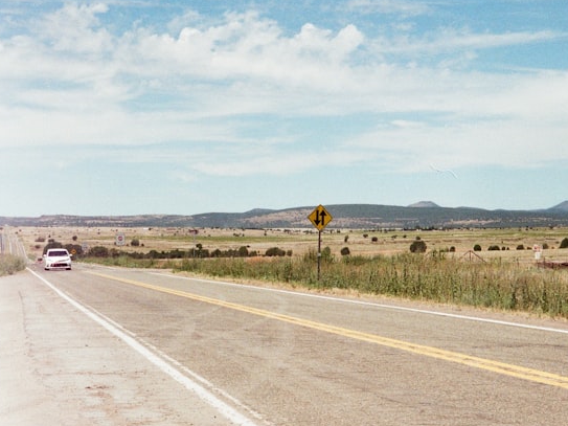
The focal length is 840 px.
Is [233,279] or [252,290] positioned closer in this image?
[252,290]

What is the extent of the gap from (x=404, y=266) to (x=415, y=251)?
141 ft

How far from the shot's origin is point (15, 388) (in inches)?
397

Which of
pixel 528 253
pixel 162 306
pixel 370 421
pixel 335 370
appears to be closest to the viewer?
pixel 370 421

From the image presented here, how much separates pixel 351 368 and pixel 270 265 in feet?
102

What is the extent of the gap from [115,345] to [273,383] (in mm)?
5087

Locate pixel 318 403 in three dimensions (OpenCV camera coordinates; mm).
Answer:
(349, 1914, 8526)

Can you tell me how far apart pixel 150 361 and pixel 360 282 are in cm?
1762

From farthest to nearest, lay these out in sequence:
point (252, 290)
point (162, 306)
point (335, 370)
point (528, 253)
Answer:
point (528, 253)
point (252, 290)
point (162, 306)
point (335, 370)

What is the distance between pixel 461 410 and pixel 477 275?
1723cm

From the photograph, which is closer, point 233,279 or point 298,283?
point 298,283

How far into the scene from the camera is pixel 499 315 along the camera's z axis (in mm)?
18134

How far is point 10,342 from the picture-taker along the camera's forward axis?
14874 mm

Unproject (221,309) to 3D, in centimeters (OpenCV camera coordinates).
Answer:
(-154, 238, 2098)

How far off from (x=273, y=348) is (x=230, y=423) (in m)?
5.19

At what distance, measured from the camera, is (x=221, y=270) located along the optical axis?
45.8 m

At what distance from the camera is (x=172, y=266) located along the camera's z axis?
6230 centimetres

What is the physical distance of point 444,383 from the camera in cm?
934

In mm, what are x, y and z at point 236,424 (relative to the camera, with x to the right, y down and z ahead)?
(-427, 1928, 7772)

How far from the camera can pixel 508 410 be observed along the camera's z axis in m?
7.80

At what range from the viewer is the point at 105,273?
51.1 m

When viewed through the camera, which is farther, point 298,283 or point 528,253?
point 528,253

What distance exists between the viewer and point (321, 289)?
29.4 metres
